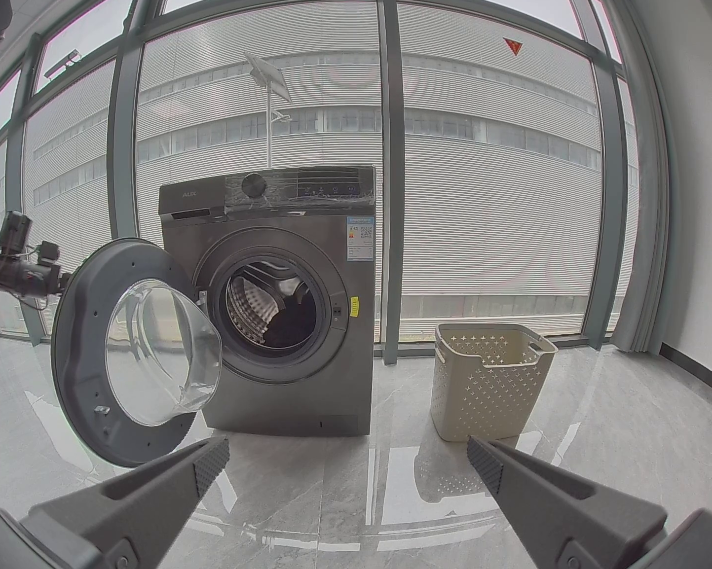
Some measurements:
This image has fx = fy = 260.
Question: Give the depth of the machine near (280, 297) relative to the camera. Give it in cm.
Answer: 70.0 cm

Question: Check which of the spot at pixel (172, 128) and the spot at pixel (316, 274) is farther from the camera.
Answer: the spot at pixel (172, 128)

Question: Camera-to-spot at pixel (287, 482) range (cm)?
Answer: 58.9 cm

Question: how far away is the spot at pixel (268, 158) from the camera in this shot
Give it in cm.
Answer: 114.5 cm

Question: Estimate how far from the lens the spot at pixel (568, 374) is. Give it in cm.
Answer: 108.9 cm

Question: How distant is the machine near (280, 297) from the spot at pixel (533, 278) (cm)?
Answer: 140.1 cm

